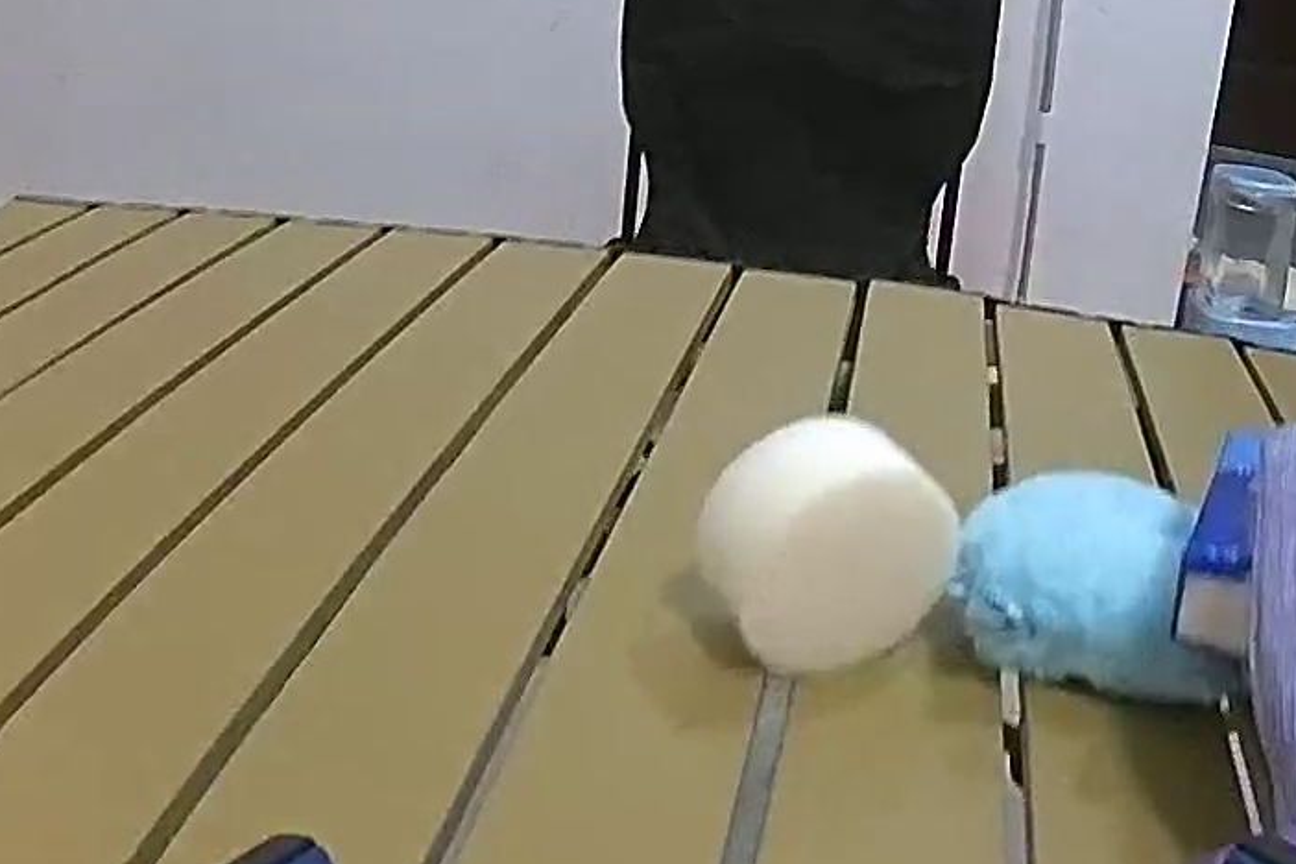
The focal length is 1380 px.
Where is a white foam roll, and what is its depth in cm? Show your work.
Pixel: (829, 540)
Edge pixels: (734, 458), (910, 634)
Size in pixels = √((910 − 734)² + (634 − 458)²) = 249 px
Physical size ≈ 6.4 cm
Distance from the camera = focal length × physical size / size in pixels = 1380 × 6.4 / 249 = 35.5 cm
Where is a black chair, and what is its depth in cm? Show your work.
Pixel: (807, 102)
Edge pixels: (623, 97), (977, 135)
Size in pixels = √((977 − 623)² + (135 − 97)²) = 356 px
Physical size ≈ 34.8 cm
Distance from the camera = focal length × physical size / size in pixels = 1380 × 34.8 / 356 = 134.9 cm
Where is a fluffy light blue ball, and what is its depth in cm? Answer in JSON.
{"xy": [1066, 586], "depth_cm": 33.9}
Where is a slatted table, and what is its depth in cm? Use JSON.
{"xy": [50, 462], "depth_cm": 40.6}
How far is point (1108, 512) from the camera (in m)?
0.357
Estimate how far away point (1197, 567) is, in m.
0.308
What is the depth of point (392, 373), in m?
0.498
